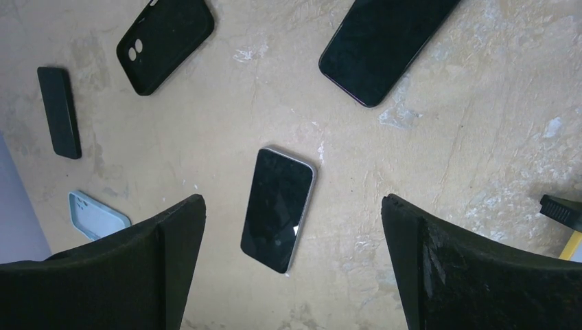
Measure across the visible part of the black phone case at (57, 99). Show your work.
True size ≈ 14.5 cm
Edges: (51, 67), (70, 157)
Size in pixels = √((70 - 51)² + (157 - 67)²) = 92 px
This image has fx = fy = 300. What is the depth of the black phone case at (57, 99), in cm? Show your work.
Depth = focal length · true size / size in pixels = 300 · 14.5 / 92 = 47.3 cm
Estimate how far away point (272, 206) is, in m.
0.340
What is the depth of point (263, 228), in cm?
35.3
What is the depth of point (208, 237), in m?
0.410
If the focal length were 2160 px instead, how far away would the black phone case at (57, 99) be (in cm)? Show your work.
Depth = focal length · true size / size in pixels = 2160 · 14.5 / 92 = 340.4 cm
